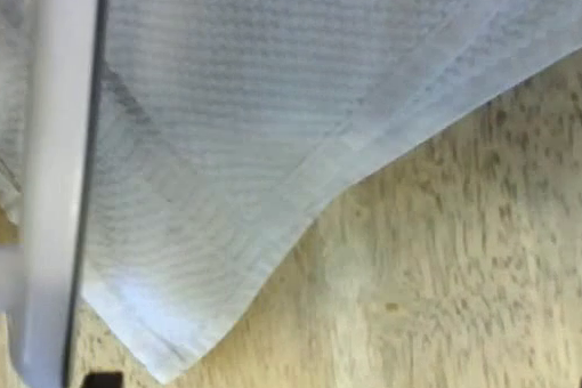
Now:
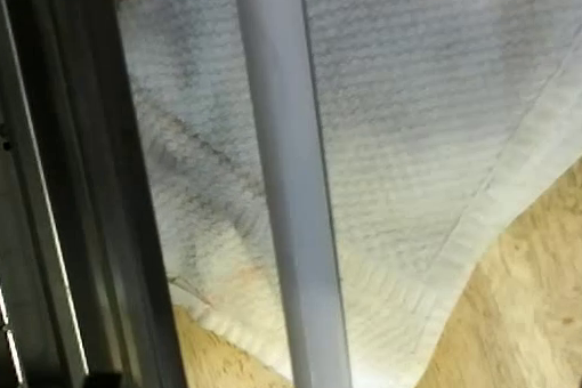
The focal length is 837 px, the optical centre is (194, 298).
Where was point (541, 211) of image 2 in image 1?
[391, 179]
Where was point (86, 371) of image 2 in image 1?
out of view
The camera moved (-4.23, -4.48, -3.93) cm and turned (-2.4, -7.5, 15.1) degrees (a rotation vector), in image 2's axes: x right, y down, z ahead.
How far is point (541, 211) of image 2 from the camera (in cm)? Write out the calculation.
In image 1: (391, 179)
Lens distortion: small
With the camera's turn undone = (391, 179) rotated by (2.4, 7.5, -15.1) degrees = (467, 74)
Disparity in y = 74 − 211 = -137 px
Pixels from centre = 74 − 298 = -224 px
Depth = (focal length × move down − pixels from centre × move ahead) ÷ disparity = (837 × (-4.48) − (-224) × (-3.93)) ÷ (-137) = (-3749.76 − 880.32) ÷ (-137) = -4630.08 ÷ (-137) = 33.8 cm
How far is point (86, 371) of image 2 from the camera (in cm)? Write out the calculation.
In image 1: out of view, so can't triangulate
Estimated depth ≈ 34.6 cm
